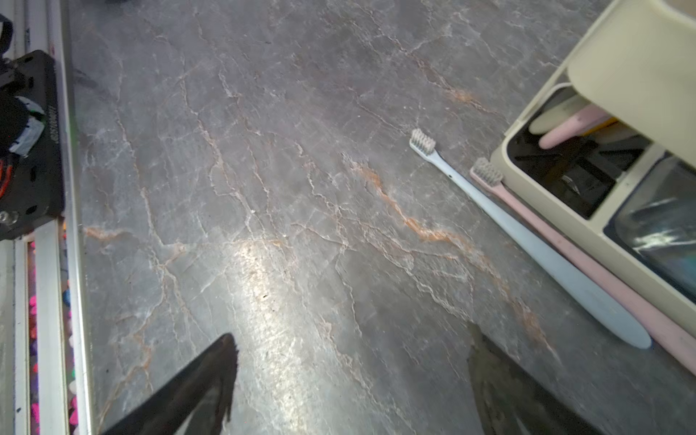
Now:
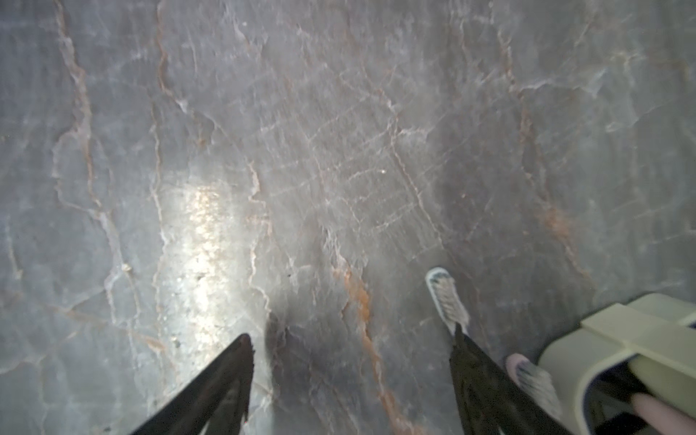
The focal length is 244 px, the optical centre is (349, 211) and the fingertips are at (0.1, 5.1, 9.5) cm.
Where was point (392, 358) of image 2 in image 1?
[403, 199]
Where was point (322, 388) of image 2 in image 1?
[370, 230]
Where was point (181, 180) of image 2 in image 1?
[266, 163]
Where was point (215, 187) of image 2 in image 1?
[283, 158]
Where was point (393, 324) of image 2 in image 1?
[395, 182]
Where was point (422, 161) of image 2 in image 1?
[376, 103]
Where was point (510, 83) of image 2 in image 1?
[404, 52]
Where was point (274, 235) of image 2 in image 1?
[317, 167]
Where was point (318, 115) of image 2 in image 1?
[318, 108]
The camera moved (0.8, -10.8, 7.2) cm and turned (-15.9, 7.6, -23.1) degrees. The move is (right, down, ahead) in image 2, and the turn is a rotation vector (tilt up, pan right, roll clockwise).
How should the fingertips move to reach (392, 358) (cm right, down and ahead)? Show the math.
Same point in image 1: (403, 199)
Lens distortion: small
Corrected for the turn = (403, 199) rotated by (15.9, -7.6, 23.1) degrees = (386, 148)
Parallax in y = 148 - 358 = -210 px
Pixels from centre = 148 - 211 = -63 px
Depth = (focal length * move down - pixels from centre * move ahead) / parallax = (244 * (-10.8) - (-63) * 7.2) / (-210) = (-2635.2 - (-453.6)) / (-210) = -2181.6 / (-210) = 10.4 cm
Right of the camera ~ 1.8 cm
Down from the camera ~ 5.8 cm
Offset = (right, down, depth) - fingertips = (1.8, 5.8, 10.4) - (0.1, 5.1, 9.5) = (1.7, 0.7, 0.9) cm
If I closed now, would that point be between the fingertips? maybe
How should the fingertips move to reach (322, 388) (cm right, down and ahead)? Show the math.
Same point in image 1: (370, 230)
Lens distortion: small
Corrected for the turn = (370, 230) rotated by (15.9, -7.6, 23.1) degrees = (343, 164)
Parallax in y = 164 - 388 = -224 px
Pixels from centre = 164 - 211 = -47 px
Depth = (focal length * move down - pixels from centre * move ahead) / parallax = (244 * (-10.8) - (-47) * 7.2) / (-224) = (-2635.2 - (-338.4)) / (-224) = -2296.8 / (-224) = 10.3 cm
Right of the camera ~ -1.2 cm
Down from the camera ~ 7.0 cm
Offset = (right, down, depth) - fingertips = (-1.2, 7.0, 10.3) - (0.1, 5.1, 9.5) = (-1.3, 1.9, 0.8) cm
If I closed now, would that point be between the fingertips? no
